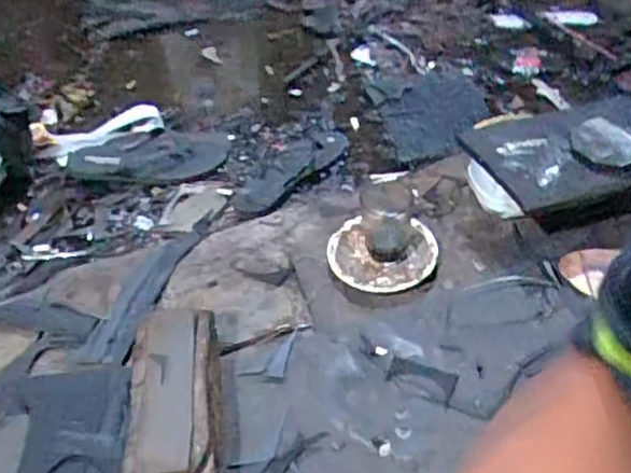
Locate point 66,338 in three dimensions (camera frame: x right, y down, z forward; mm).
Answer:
(-296, 121, 811)

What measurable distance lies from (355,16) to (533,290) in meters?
0.908

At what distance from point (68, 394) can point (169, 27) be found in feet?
2.805

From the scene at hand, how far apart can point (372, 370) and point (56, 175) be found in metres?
0.616

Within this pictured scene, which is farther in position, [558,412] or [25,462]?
[25,462]

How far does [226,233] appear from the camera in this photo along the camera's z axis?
952mm

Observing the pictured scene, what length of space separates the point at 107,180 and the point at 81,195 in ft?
0.154

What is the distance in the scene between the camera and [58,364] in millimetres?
780

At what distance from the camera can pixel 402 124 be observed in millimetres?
1172

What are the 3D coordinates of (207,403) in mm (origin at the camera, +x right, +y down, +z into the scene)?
(-108, 166, 678)

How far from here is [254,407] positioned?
70.7 cm

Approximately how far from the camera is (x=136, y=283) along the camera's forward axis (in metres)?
0.876

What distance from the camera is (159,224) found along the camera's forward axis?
0.990 metres

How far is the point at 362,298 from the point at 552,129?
1.110 feet

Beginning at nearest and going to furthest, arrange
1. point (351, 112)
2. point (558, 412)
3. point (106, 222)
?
point (558, 412), point (106, 222), point (351, 112)

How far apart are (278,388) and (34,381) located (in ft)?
0.908

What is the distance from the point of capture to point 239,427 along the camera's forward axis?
2.217 feet

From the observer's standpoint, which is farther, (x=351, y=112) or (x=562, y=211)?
(x=351, y=112)

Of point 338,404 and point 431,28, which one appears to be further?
point 431,28

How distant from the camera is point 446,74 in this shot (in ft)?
4.223

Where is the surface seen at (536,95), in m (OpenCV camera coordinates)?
(0.403, -0.257, 1.216)

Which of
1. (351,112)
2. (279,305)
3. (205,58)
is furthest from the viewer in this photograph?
(205,58)

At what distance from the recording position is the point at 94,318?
821 millimetres
